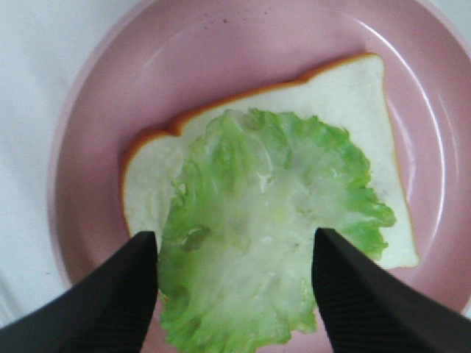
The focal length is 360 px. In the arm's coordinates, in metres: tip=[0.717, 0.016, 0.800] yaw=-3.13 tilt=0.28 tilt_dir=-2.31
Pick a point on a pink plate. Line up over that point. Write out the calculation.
Pink plate: pixel (177, 55)
Going straight down, the gripper lands at: (218, 225)
Offset right in the picture ≈ -0.014 m
Offset up in the picture ≈ 0.070 m
Picture right, in the arm's axes = (cos(yaw), sin(yaw)) = (cos(-3.13), sin(-3.13)) = (-1.000, -0.012)
Picture up, in the arm's axes = (-sin(yaw), cos(yaw)) = (0.012, -1.000)
Move = offset right * picture right + offset up * picture up = -0.014 * (-1.000, -0.012) + 0.070 * (0.012, -1.000) = (0.015, -0.070) m
Goal = tip + move = (0.717, 0.016) + (0.015, -0.070) = (0.732, -0.054) m
Length of the move = sqrt(0.015^2 + (-0.070)^2) = 0.072 m
Lined up to begin with (within 0.02 m)? 0.072 >= 0.02, so no
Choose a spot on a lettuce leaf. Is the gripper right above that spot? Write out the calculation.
Lettuce leaf: pixel (267, 178)
Going straight down, the gripper lands at: (218, 225)
Offset right in the picture ≈ 0.022 m
Offset up in the picture ≈ 0.019 m
Picture right, in the arm's axes = (cos(yaw), sin(yaw)) = (cos(-3.13), sin(-3.13)) = (-1.000, -0.012)
Picture up, in the arm's axes = (-sin(yaw), cos(yaw)) = (0.012, -1.000)
Move = offset right * picture right + offset up * picture up = 0.022 * (-1.000, -0.012) + 0.019 * (0.012, -1.000) = (-0.022, -0.019) m
Goal = tip + move = (0.717, 0.016) + (-0.022, -0.019) = (0.695, -0.003) m
Length of the move = sqrt((-0.022)^2 + (-0.019)^2) = 0.029 m
Lined up (within 0.02 m)? 0.029 >= 0.02, so no
